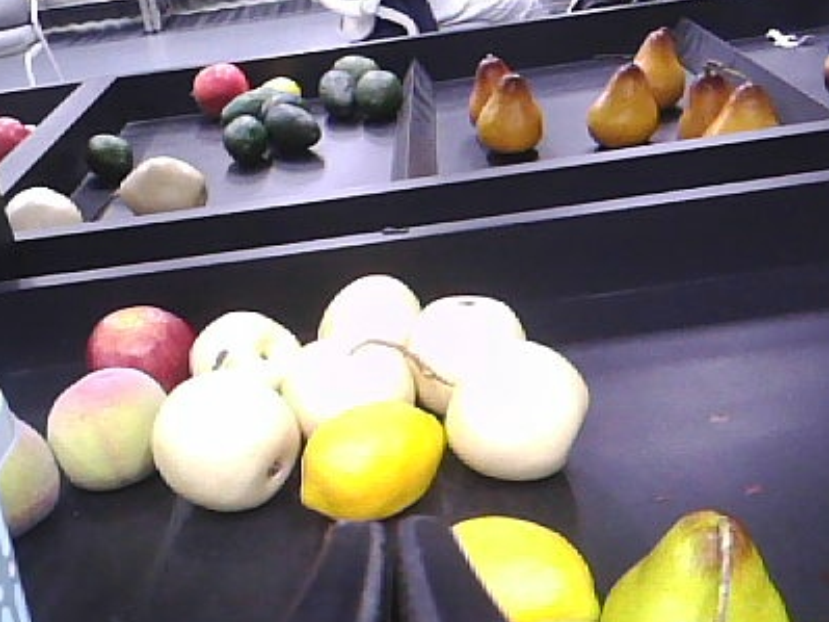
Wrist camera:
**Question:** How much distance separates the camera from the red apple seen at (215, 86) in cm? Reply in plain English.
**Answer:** The camera is separated from the red apple seen at (215, 86) by 147.0cm.

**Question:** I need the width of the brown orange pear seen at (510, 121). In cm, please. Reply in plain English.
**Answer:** The breadth of the brown orange pear seen at (510, 121) is about 6.7cm.

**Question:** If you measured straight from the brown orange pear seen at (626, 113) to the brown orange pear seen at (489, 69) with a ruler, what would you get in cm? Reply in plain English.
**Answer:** The straight-line distance between the brown orange pear seen at (626, 113) and the brown orange pear seen at (489, 69) is 18.3cm.

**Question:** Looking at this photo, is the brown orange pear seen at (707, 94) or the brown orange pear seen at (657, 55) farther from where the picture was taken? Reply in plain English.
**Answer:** Depth comparison of the brown orange pear seen at (707, 94) and the brown orange pear seen at (657, 55): the farther is the brown orange pear seen at (657, 55).

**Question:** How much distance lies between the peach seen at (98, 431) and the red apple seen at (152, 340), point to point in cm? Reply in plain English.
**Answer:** As the crow flies, the peach seen at (98, 431) to the red apple seen at (152, 340) is 10.1cm.

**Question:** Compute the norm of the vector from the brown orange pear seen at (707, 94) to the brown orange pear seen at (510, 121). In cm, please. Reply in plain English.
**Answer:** From the brown orange pear seen at (707, 94) to the brown orange pear seen at (510, 121) it is 21.5cm.

